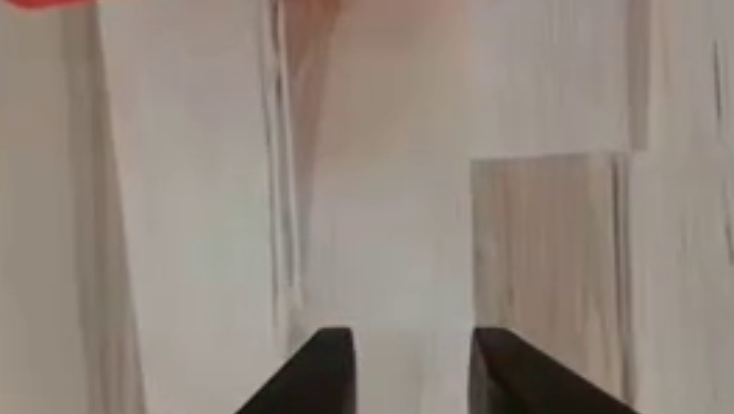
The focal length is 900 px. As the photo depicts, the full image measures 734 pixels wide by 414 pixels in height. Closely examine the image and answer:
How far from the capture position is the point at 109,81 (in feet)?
0.72

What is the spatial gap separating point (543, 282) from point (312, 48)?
0.276ft

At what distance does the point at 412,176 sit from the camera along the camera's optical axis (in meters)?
0.23

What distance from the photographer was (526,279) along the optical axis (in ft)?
0.77

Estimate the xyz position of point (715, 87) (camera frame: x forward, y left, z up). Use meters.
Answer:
(0.225, -0.086, 0.029)

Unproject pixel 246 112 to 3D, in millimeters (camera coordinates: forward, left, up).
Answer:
(223, 30, 23)

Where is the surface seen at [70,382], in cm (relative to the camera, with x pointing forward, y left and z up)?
(24.0, 7.9, -4.7)

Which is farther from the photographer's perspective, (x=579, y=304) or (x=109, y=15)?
(x=579, y=304)

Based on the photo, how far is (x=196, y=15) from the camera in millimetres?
217

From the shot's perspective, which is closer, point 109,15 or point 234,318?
point 109,15

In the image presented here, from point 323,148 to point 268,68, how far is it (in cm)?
2.4

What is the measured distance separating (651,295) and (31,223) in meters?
0.16

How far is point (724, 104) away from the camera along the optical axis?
0.23 metres

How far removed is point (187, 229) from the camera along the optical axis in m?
0.23

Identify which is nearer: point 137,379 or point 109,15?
point 109,15

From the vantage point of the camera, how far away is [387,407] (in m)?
0.24

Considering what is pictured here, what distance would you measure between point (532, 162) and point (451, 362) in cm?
5.7

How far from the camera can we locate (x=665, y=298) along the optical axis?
0.24m

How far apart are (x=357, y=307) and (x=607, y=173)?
72 mm

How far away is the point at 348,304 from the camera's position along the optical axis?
0.24 metres
